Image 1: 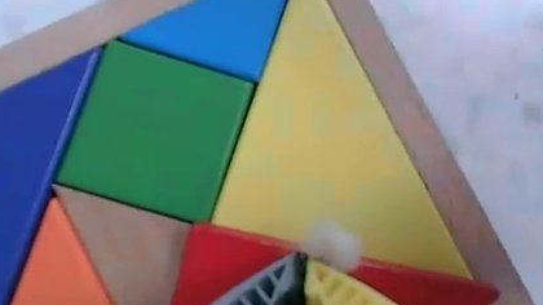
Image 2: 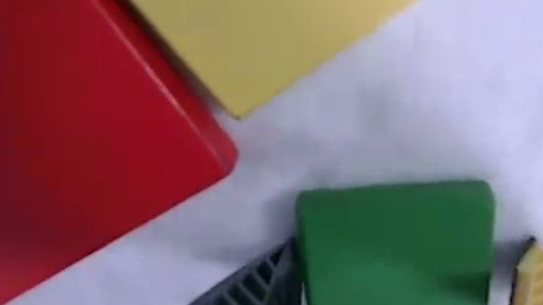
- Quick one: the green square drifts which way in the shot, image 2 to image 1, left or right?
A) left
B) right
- A)
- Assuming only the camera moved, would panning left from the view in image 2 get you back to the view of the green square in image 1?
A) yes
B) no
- B)
